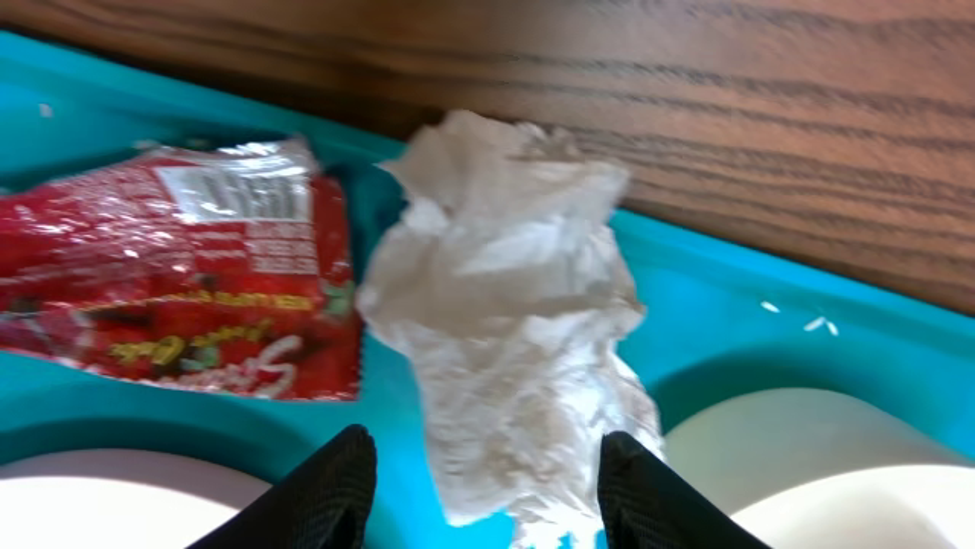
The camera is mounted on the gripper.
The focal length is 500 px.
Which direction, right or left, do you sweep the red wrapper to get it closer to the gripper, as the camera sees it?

Right

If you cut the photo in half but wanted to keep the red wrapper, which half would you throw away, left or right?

Right

